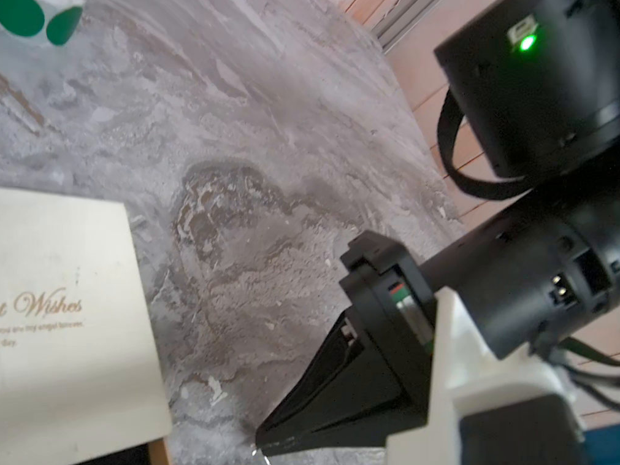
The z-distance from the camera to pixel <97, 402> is 12.1 centimeters.
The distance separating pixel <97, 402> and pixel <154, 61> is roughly 22.6 centimeters.
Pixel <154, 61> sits 27.9 centimeters from the camera.
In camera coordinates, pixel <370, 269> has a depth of 16.4 centimeters.
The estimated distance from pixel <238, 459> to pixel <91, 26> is 25.0 centimeters.
